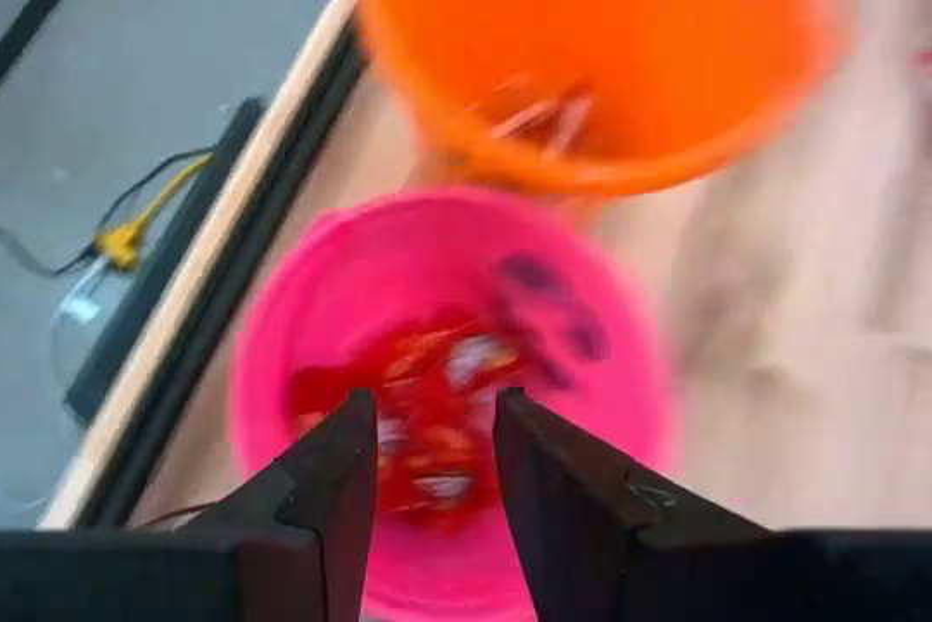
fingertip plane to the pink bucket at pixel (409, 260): 134 millimeters
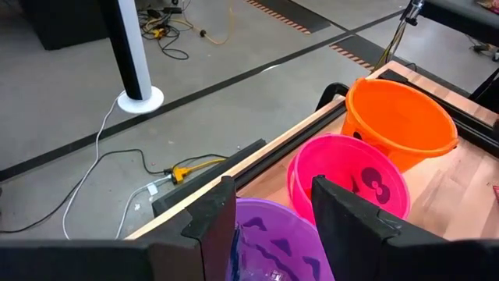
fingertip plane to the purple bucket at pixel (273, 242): 142 millimeters
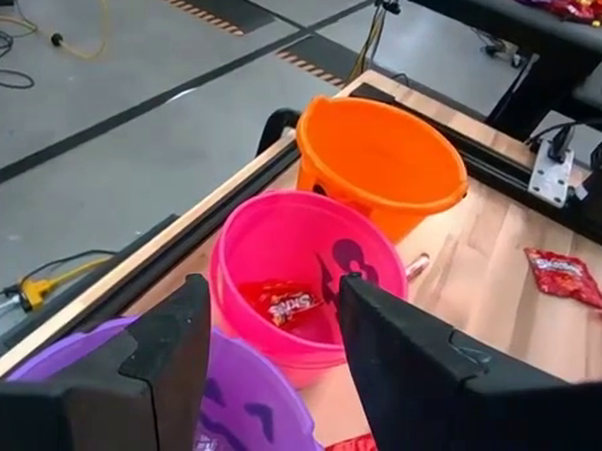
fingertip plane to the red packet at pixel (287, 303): 250 millimeters
